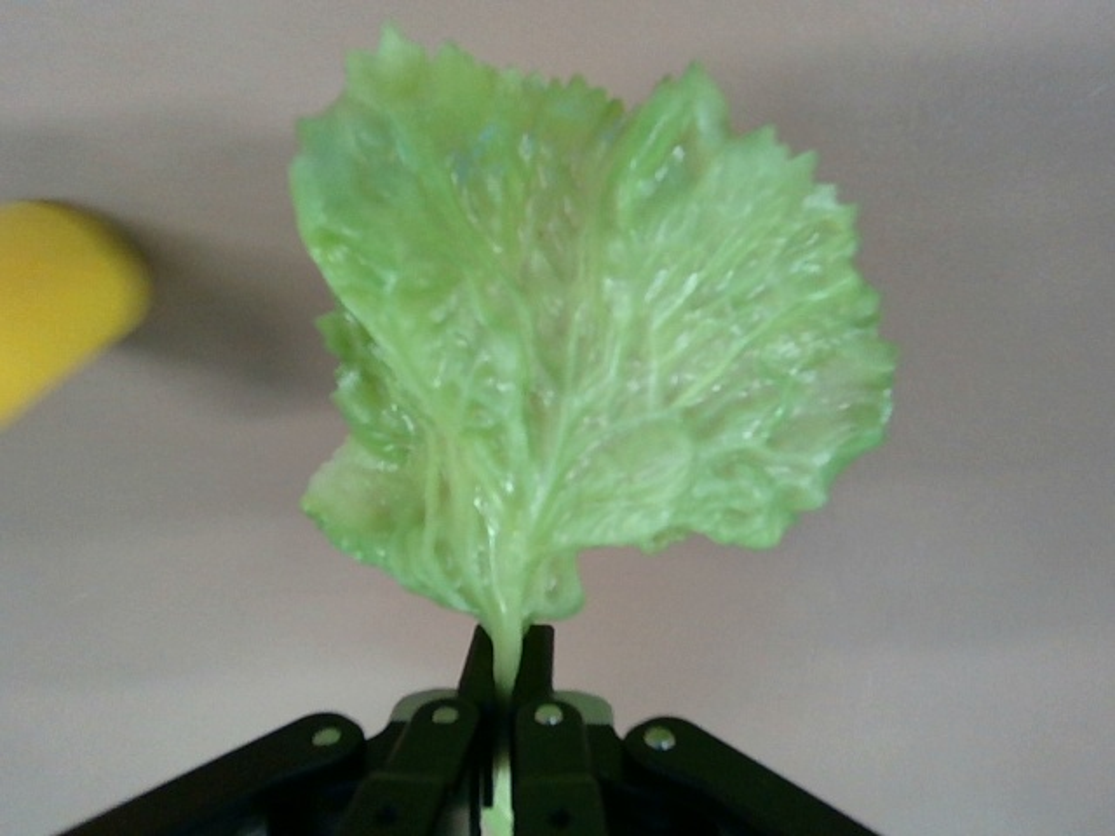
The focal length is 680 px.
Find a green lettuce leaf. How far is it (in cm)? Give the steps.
Pixel: (601, 331)
Opposite edges: (340, 361), (883, 341)
Span in pixels = √((883 - 340)² + (361 - 341)²) = 543 px
Physical span ≈ 10.8 cm
Depth = focal length × physical span / span in pixels = 680 × 10.8 / 543 = 13.5 cm
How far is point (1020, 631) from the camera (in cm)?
26.8
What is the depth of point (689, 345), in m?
0.130
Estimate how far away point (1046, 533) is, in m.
0.240
